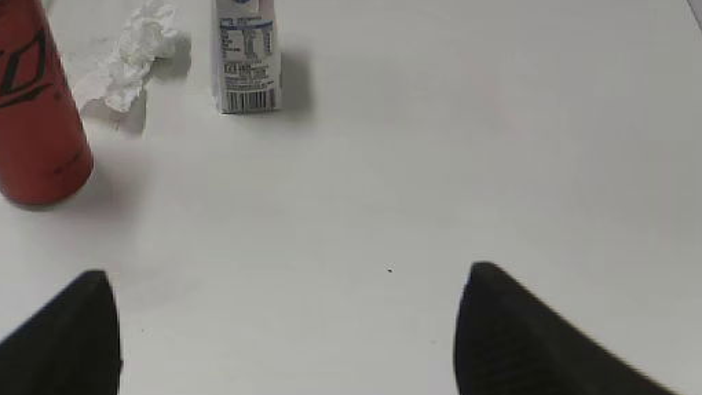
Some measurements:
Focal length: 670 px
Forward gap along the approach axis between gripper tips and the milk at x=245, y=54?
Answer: 289 mm
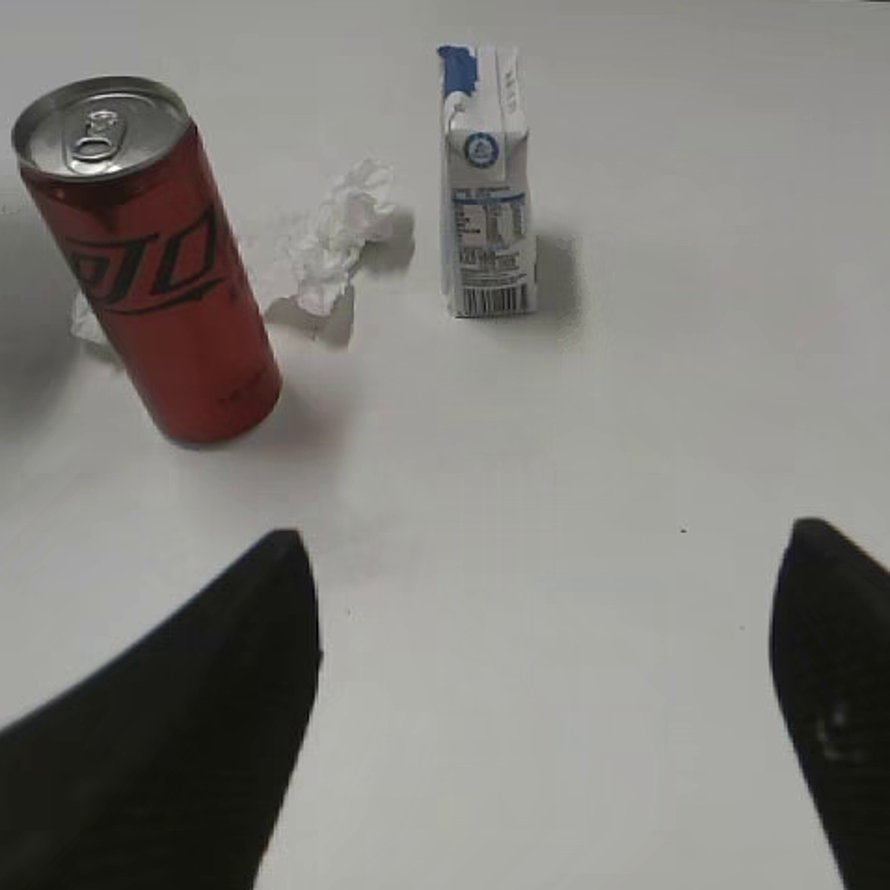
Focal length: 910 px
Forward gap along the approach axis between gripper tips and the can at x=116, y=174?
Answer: 185 mm
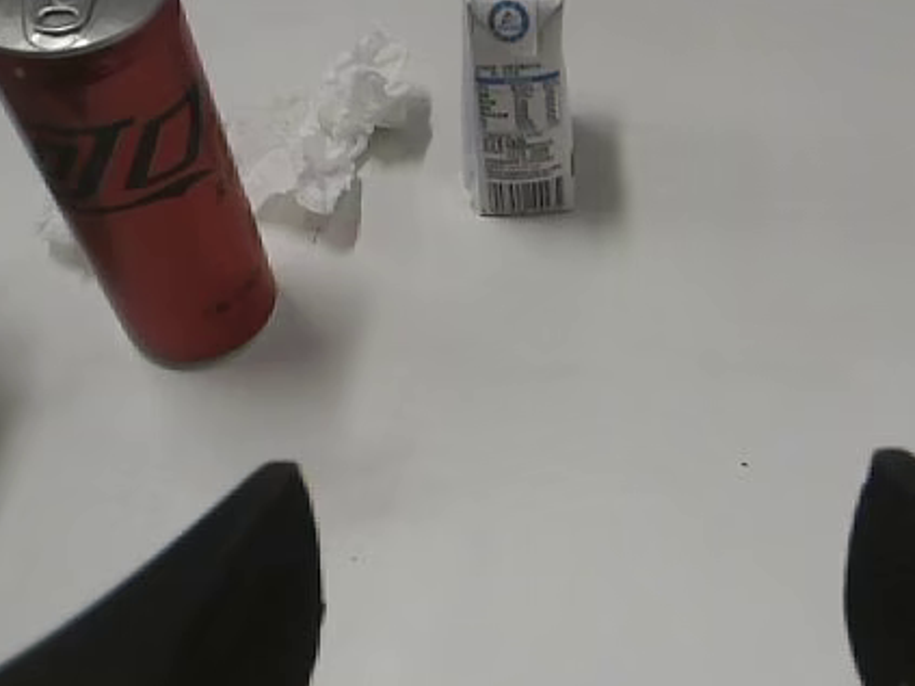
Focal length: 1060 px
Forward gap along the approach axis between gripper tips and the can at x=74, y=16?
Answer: 196 mm
